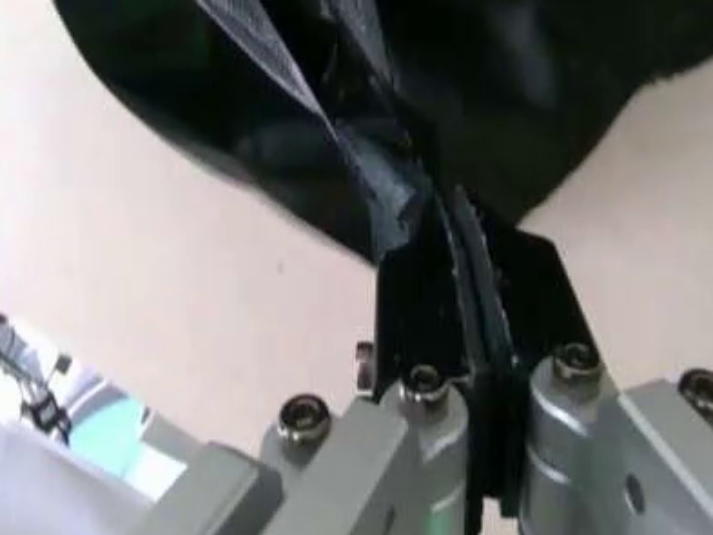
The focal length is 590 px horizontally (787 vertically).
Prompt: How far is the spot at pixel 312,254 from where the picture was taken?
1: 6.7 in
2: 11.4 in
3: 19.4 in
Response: 3

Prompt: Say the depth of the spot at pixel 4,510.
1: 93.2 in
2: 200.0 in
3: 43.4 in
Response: 3

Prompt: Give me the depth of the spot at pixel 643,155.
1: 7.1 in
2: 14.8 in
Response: 2

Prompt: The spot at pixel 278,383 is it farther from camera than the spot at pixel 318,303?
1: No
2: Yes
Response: 2

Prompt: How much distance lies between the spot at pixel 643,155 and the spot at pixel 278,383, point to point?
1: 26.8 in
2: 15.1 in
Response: 2

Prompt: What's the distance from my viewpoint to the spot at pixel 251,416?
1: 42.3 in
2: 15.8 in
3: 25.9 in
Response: 3

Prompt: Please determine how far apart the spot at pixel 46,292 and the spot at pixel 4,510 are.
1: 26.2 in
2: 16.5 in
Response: 1

